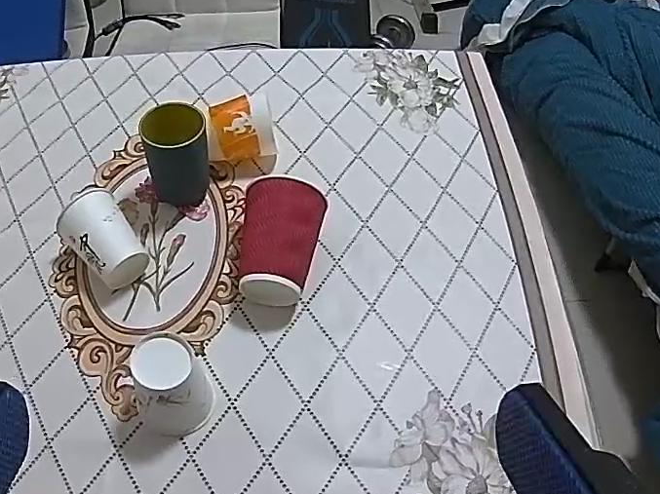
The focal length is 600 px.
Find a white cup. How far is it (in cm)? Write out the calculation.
Location: (94, 228)
Opposite edges: (71, 202), (141, 275)
Span in pixels = √((141 − 71)² + (275 − 202)²) = 101 px
Real span ≈ 10.4 cm
Depth = focal length × real span / span in pixels = 600 × 10.4 / 101 = 61.8 cm
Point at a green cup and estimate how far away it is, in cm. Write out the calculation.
Location: (174, 135)
Opposite edges: (169, 102), (182, 207)
Span in pixels = √((182 − 169)² + (207 − 102)²) = 106 px
Real span ≈ 11.8 cm
Depth = focal length × real span / span in pixels = 600 × 11.8 / 106 = 66.8 cm
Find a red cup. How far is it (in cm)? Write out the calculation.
Location: (283, 214)
Opposite edges: (261, 303), (292, 177)
Span in pixels = √((292 − 261)² + (303 − 177)²) = 130 px
Real span ≈ 12.7 cm
Depth = focal length × real span / span in pixels = 600 × 12.7 / 130 = 58.6 cm
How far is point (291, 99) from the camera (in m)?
0.797
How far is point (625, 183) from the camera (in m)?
1.178
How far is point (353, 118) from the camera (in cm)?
77.3
